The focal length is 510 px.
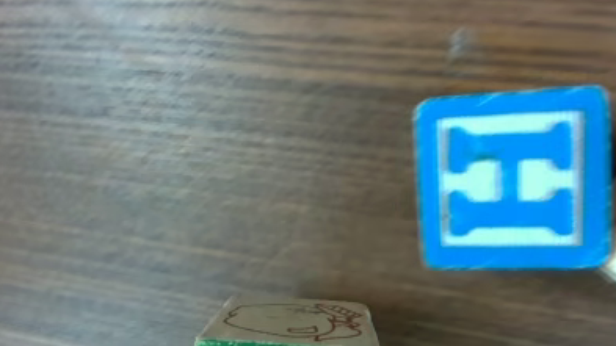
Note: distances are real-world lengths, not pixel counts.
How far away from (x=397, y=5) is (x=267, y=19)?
3.1 centimetres

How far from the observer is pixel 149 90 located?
0.132m

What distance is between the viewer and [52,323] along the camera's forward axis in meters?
0.143

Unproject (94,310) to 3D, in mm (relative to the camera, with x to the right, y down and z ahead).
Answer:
(-61, 39, 140)

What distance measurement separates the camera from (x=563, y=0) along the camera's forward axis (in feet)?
0.366

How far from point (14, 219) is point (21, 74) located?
0.137 ft

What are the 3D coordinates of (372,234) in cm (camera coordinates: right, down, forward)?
(1.5, 1.5, 12.3)

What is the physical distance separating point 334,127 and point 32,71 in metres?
0.086

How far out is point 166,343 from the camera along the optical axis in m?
0.136

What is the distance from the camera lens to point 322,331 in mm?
88

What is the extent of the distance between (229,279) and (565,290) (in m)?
0.080

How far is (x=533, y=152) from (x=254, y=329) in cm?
5.6

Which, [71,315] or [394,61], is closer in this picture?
[394,61]

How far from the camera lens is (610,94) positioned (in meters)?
0.111

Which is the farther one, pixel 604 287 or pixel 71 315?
pixel 71 315

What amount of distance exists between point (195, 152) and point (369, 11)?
0.180ft

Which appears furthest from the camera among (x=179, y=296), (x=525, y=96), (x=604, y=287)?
(x=179, y=296)

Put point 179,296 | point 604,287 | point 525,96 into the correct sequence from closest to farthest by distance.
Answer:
point 525,96, point 604,287, point 179,296

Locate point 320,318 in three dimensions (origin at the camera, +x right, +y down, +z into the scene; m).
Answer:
(0.002, 0.028, 0.096)

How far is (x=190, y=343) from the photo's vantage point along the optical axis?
13.4 centimetres

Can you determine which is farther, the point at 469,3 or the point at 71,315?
the point at 71,315

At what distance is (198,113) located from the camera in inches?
5.11

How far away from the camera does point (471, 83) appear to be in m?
0.116
